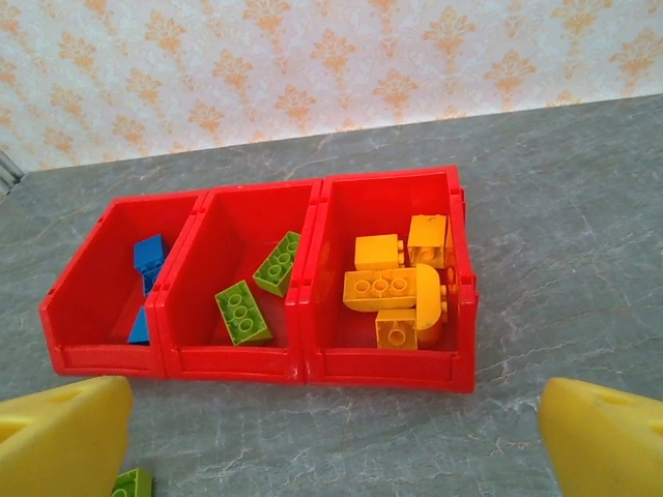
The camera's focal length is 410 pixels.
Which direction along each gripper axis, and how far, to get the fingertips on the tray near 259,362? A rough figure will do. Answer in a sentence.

In the end effector's own frame, reaching the tray near 259,362 takes a move of 2 in to the left, 6 in down and 7 in forward.

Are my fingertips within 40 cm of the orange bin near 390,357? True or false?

True

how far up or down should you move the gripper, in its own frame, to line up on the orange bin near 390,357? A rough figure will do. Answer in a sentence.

The up/down offset of the orange bin near 390,357 from the tool axis, in the gripper frame, is 5 in down.

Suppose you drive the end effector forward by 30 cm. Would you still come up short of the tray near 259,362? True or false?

False

